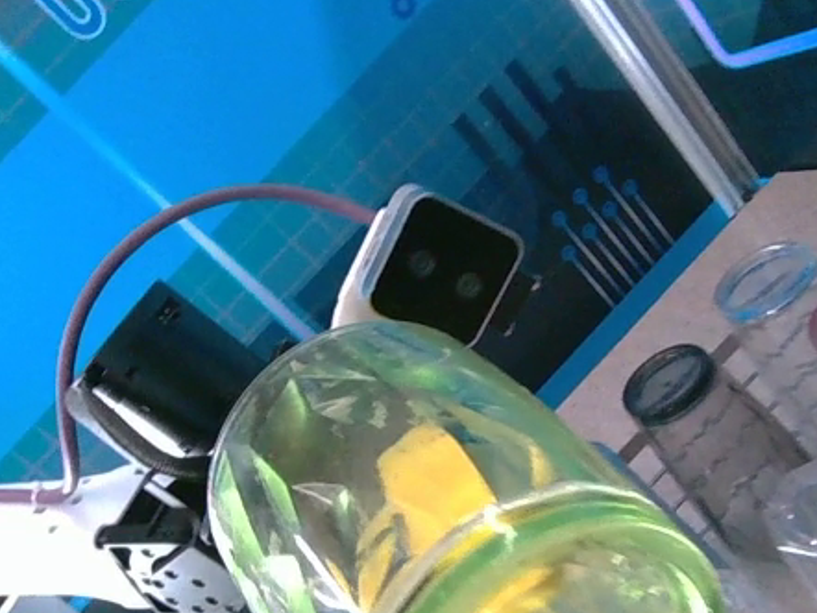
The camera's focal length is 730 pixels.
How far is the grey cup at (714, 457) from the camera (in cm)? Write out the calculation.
Real size: about 6.7 cm
Edge pixels: (681, 484), (770, 415)
Size in the image = sqrt((770 - 681)^2 + (484 - 415)^2) = 113 px
Depth = focal length * real size / size in the image = 730 * 6.7 / 113 = 43.3 cm
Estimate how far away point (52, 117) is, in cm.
70.2
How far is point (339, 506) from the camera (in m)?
0.11
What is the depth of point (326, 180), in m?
0.78
